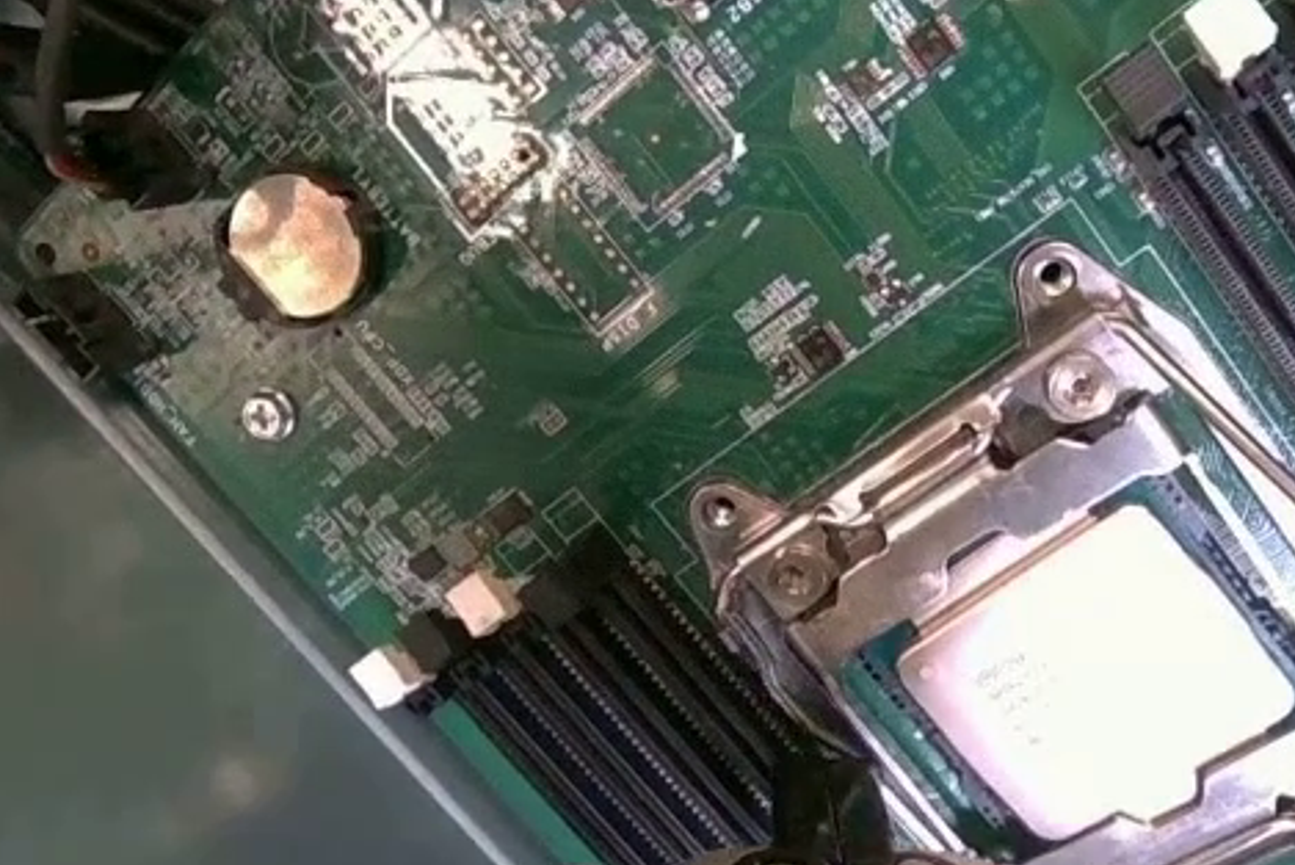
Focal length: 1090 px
Input: Of the two sideways gaps around the cpu, is the gap to the left border the larger one?
A: no B: yes
Output: B
Input: Suppose two grippers wait at opposite side edges of the image. Which one, left or right, has the longer reach to the cpu?
A: right B: left
Output: B
